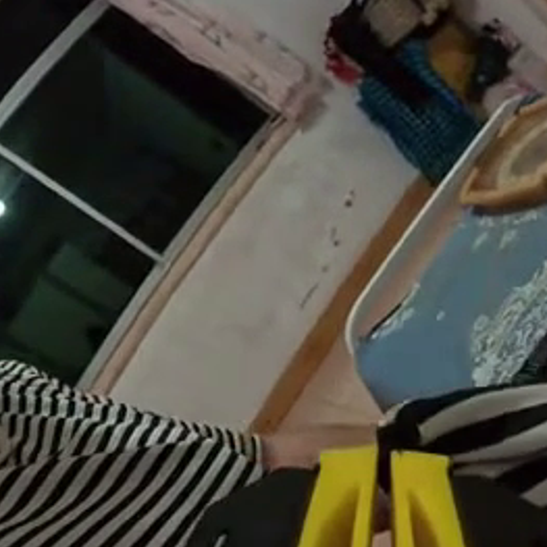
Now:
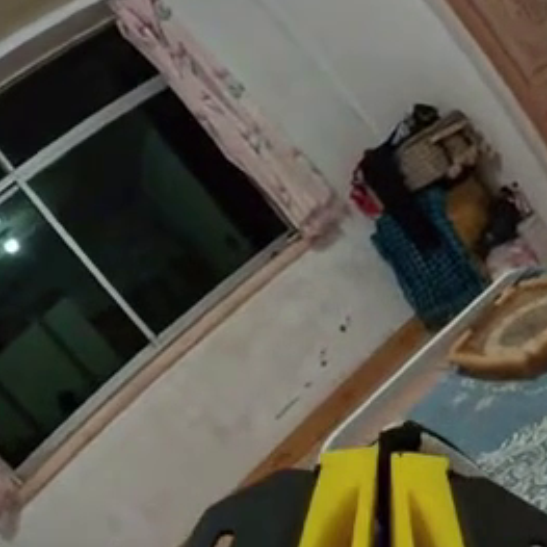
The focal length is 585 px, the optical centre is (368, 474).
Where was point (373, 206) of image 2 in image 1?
[352, 72]
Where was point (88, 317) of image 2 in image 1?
[91, 257]
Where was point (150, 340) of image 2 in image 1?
[156, 260]
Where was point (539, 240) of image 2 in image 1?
[533, 72]
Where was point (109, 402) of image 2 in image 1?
[130, 331]
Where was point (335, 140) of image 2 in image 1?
[298, 15]
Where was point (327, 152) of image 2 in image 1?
[292, 29]
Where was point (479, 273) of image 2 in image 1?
[476, 116]
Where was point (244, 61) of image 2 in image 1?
out of view
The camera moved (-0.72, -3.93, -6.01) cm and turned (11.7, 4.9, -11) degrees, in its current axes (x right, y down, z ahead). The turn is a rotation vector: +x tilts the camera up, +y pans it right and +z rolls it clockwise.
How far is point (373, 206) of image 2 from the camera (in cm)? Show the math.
In image 1: (352, 72)
Lens distortion: too large to triangulate
Depth ≈ 387.4 cm
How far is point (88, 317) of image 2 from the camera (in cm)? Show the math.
In image 1: (91, 257)
Lens distortion: too large to triangulate
Depth ≈ 372.7 cm
